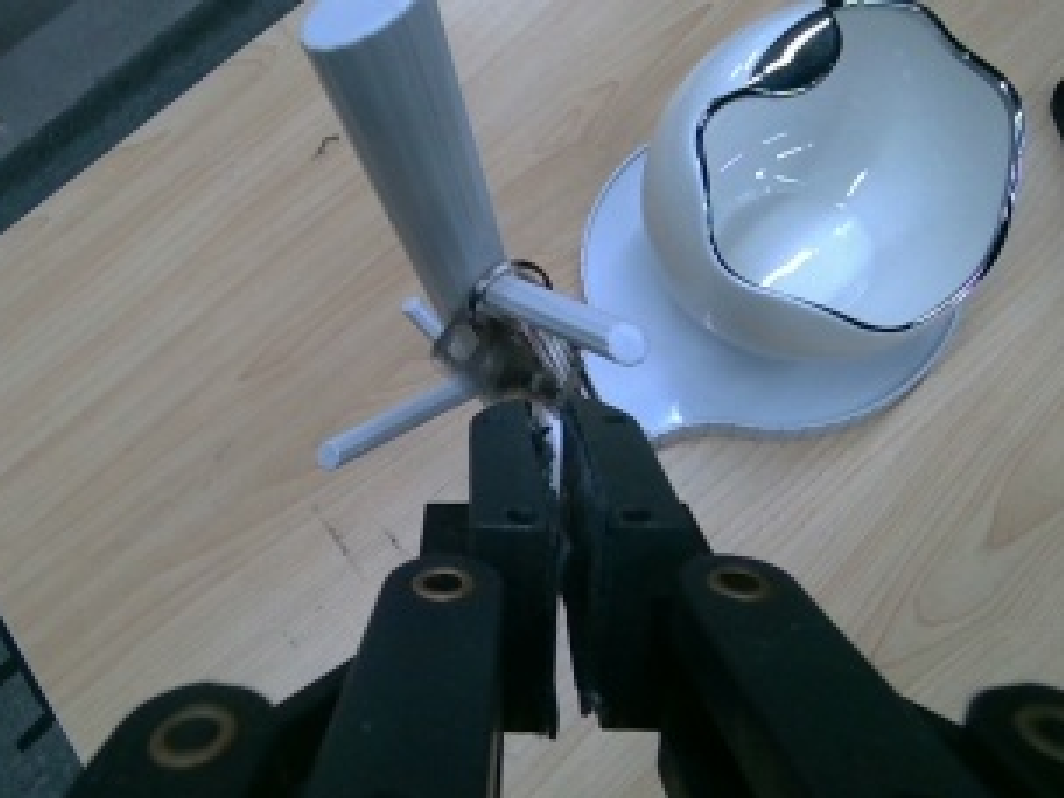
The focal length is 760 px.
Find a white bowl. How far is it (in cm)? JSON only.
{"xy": [831, 169], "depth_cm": 34.2}
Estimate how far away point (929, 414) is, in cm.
32.6
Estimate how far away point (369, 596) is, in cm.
33.8
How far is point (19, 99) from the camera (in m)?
1.299
